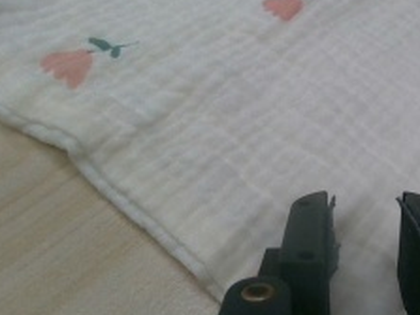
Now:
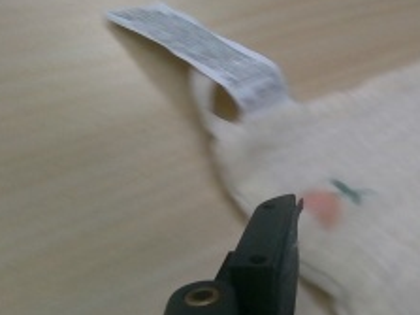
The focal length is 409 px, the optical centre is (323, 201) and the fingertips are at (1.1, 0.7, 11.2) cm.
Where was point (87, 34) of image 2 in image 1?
out of view
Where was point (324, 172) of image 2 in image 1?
[76, 30]
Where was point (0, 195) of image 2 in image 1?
out of view
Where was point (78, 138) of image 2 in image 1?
out of view
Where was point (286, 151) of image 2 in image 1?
[24, 13]
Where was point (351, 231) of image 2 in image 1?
[107, 85]
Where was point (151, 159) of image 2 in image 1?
out of view
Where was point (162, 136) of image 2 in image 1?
out of view
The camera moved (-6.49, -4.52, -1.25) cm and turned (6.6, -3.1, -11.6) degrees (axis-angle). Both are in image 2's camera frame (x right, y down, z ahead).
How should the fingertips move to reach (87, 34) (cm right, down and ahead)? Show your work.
In image 1: out of view, so can't triangulate
Depth by eye ≈ 16.9 cm
Right of the camera = (x - centre x) × depth / focal length = (87 - 323) × 16.9 / 409 = -9.8 cm
Down from the camera = (y - centre y) × depth / focal length = (34 - 201) × 16.9 / 409 = -6.9 cm
From the fingertips = (right, down, depth) - fingertips = (-9.8, -6.9, 16.9) - (1.1, 0.7, 11.2) = (-10.9, -7.6, 5.7) cm
Is that point where the fingertips would close? no
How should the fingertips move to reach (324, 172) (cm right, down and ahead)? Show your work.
In image 1: (76, 30)
Lens distortion: small
With the camera's turn undone = (76, 30) rotated by (-6.6, 3.1, 11.6) degrees = (147, 47)
Parallax in x = 147 - 324 = -177 px
Pixels from centre = 147 - 323 = -176 px
Depth = (focal length × move right - pixels from centre × move ahead) / parallax = (409 × (-6.49) - (-176) × (-1.25)) / (-177) = (-2654.41 - 220) / (-177) = -2874.41 / (-177) = 16.2 cm
Right of the camera = (x - centre x) × depth / focal length = (324 - 323) × 16.2 / 409 = 0.0 cm
Down from the camera = (y - centre y) × depth / focal length = (172 - 201) × 16.2 / 409 = -1.1 cm
From the fingertips = (right, down, depth) - fingertips = (0.0, -1.1, 16.2) - (1.1, 0.7, 11.2) = (-1.1, -1.8, 5.0) cm
Is that point where the fingertips would close? no
